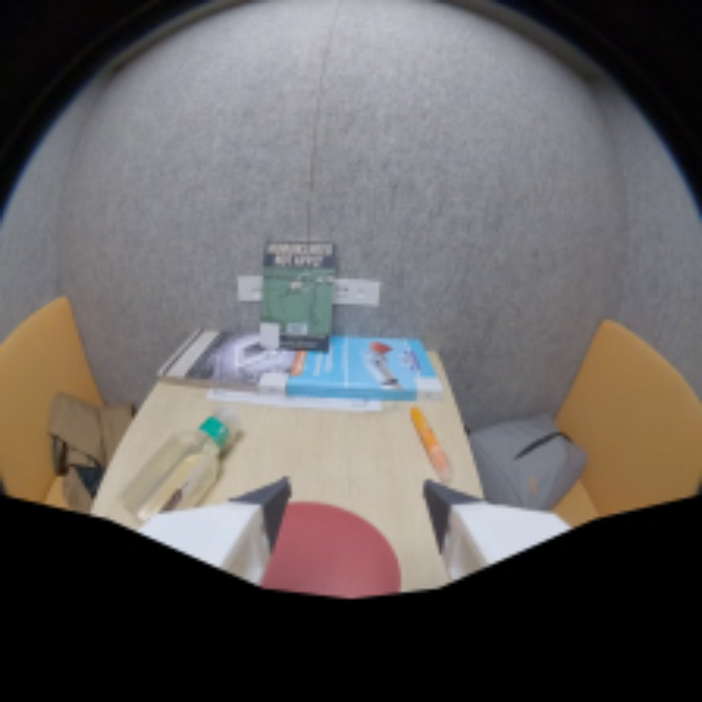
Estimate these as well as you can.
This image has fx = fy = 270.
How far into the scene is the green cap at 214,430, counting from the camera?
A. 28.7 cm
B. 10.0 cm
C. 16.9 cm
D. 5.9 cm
A
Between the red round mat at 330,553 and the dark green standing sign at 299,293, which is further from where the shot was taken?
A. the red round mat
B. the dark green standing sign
B
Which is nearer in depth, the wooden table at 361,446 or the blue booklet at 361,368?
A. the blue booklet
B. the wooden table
B
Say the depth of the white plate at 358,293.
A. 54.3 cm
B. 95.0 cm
A
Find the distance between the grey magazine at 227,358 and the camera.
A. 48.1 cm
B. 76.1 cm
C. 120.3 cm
A
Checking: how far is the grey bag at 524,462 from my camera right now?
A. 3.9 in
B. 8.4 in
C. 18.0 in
C
